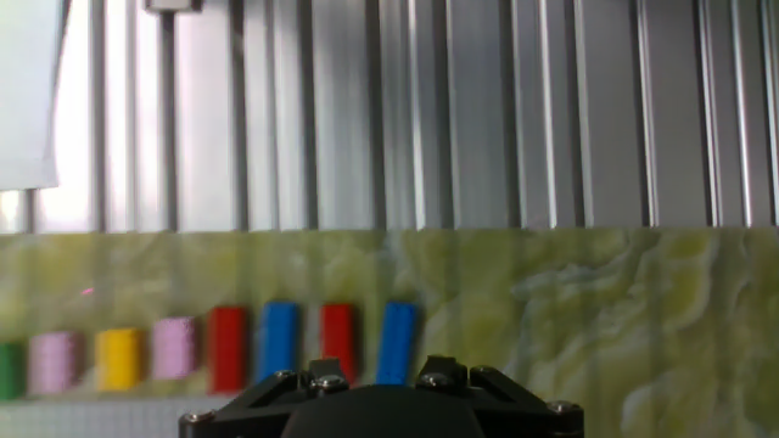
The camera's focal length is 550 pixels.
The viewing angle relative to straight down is 4°.
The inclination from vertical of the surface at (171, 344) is 89°.
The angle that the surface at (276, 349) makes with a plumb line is 86°.
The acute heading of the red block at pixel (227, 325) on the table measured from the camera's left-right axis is 90°.
